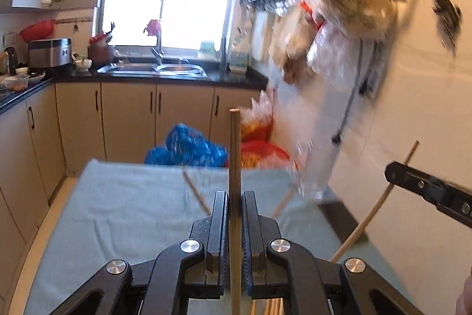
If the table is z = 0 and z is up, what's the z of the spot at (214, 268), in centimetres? Its height is 30.4cm.
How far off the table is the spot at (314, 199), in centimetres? It's 0.0cm up.
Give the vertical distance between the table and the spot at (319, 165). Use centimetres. Its height is 10.2cm.
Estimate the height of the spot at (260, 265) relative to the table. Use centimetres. It's 30.8cm up.
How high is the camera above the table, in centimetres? It's 37.4cm up.
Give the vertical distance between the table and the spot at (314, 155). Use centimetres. Its height is 12.2cm.
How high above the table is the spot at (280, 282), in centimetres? Its height is 30.9cm.
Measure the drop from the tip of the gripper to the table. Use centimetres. I'd estimate 29.0cm.
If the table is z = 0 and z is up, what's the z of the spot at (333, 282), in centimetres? Its height is 31.2cm.
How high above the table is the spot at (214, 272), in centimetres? It's 30.4cm up.
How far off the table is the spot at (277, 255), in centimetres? Its height is 31.1cm.
